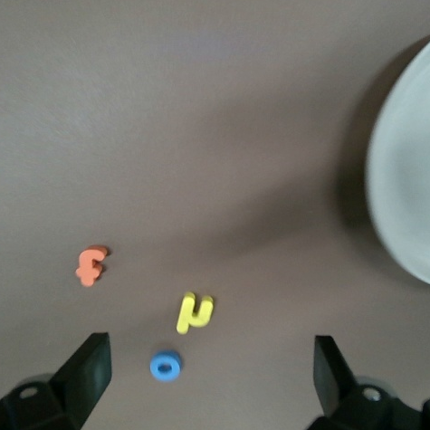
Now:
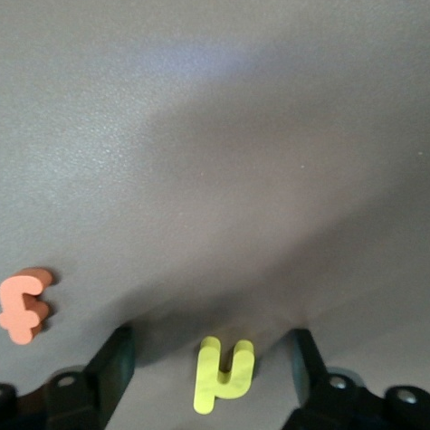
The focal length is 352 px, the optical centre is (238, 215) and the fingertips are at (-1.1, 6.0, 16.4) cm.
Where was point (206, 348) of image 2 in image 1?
[188, 298]
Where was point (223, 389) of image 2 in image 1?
[193, 321]
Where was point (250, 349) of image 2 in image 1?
[211, 301]
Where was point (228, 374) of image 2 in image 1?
[197, 313]
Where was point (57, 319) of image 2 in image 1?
[107, 273]
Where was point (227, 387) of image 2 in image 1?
[196, 320]
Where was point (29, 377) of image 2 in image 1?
[86, 304]
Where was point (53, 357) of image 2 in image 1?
[102, 294]
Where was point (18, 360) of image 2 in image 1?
[83, 294]
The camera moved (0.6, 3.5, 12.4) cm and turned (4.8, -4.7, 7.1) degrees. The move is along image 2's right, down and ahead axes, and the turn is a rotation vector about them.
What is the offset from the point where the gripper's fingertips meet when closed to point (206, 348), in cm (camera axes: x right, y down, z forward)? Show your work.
In image 1: (188, 298)
Lens distortion: small
Without the rotation = (188, 298) rotated by (-4.8, 4.7, -7.1) degrees = (229, 333)
Disparity in x = 229 - 206 = 23 px
Pixels from centre = 229 - 238 = -9 px
Depth = (focal length * move right - pixels from centre * move ahead) / disparity = (352 * 0.6 - (-9) * 12.4) / 23 = (211.2 - (-111.6)) / 23 = 322.8 / 23 = 14.0 cm
Right of the camera = (x - centre x) * depth / focal length = (206 - 238) * 14.0 / 352 = -1.3 cm
Down from the camera = (y - centre y) * depth / focal length = (348 - 215) * 14.0 / 352 = 5.3 cm
Offset = (right, down, depth) - fingertips = (-1.3, 5.3, 14.0) - (-1.1, 6.0, 16.4) = (-0.2, -0.7, -2.4) cm
Between the fingers? yes
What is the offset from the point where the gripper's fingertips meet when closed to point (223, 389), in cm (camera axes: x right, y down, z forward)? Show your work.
In image 1: (193, 321)
Lens distortion: small
Without the rotation = (193, 321) rotated by (-4.8, 4.7, -7.1) degrees = (237, 356)
Disparity in y = 356 - 389 = -33 px
Pixels from centre = 356 - 215 = 141 px
Depth = (focal length * move down - pixels from centre * move ahead) / disparity = (352 * 3.5 - 141 * 12.4) / (-33) = (1232 - 1748.4) / (-33) = -516.4 / (-33) = 15.6 cm
Right of the camera = (x - centre x) * depth / focal length = (223 - 238) * 15.6 / 352 = -0.7 cm
Down from the camera = (y - centre y) * depth / focal length = (389 - 215) * 15.6 / 352 = 7.7 cm
Offset = (right, down, depth) - fingertips = (-0.7, 7.7, 15.6) - (-1.1, 6.0, 16.4) = (0.4, 1.7, -0.8) cm
Between the fingers? no
